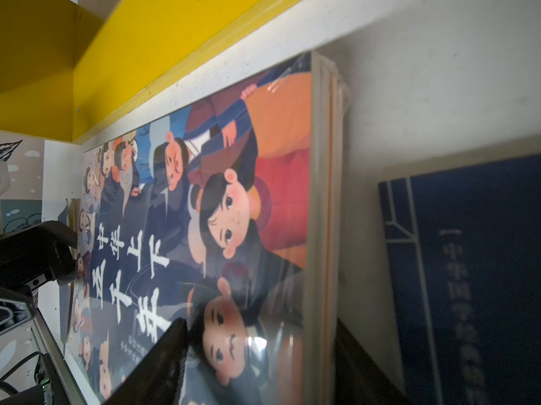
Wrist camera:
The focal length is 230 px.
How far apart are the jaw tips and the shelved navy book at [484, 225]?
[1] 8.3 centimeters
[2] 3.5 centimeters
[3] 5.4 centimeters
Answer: 1
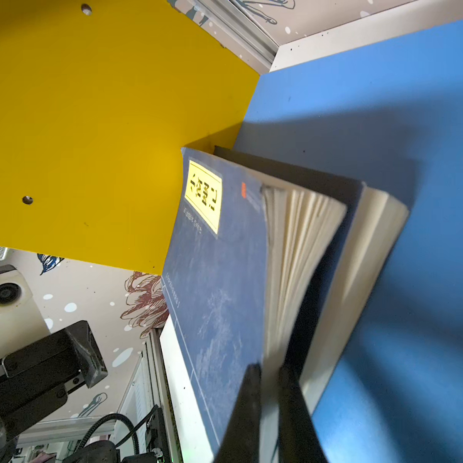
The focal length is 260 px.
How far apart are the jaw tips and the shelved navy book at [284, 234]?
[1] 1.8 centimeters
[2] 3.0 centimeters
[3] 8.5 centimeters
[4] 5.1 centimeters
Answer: 4
